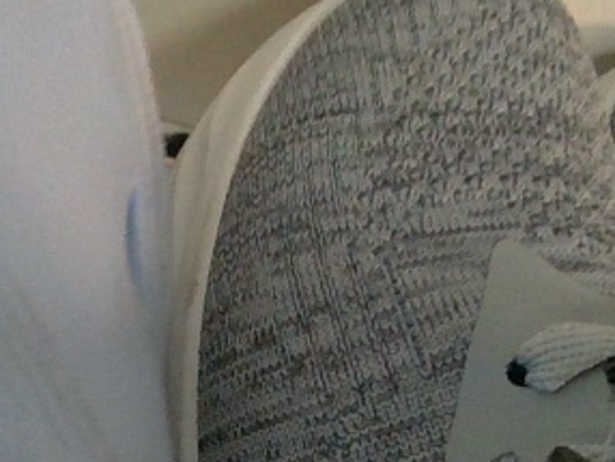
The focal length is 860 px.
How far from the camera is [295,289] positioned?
132 mm

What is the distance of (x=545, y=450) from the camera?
0.365 feet

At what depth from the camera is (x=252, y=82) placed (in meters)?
0.158

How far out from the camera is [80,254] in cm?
8.4

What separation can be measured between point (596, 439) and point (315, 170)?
0.195 ft

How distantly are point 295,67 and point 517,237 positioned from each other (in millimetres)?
49

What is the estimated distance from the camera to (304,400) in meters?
0.124

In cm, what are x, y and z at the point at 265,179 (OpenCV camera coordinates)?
(-0.7, -0.9, 14.4)

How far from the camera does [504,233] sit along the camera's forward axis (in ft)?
0.446

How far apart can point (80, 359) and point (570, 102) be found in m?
0.113

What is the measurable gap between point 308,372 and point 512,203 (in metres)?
0.043

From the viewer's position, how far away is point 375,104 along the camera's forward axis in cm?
14.8

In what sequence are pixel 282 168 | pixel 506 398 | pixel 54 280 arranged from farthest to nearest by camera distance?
1. pixel 282 168
2. pixel 506 398
3. pixel 54 280

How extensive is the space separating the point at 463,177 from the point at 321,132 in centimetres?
2.4

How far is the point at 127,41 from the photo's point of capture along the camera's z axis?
0.333 ft

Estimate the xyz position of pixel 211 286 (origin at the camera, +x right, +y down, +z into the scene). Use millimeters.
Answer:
(-16, 9, 140)

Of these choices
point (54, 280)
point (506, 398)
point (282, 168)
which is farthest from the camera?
point (282, 168)

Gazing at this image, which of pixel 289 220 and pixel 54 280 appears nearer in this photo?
pixel 54 280

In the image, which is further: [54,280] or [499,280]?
[499,280]

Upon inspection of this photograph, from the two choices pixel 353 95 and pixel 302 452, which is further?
pixel 353 95

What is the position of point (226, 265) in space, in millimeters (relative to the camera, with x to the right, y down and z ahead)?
(-13, 6, 140)

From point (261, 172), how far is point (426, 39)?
0.038 metres

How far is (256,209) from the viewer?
0.465 ft
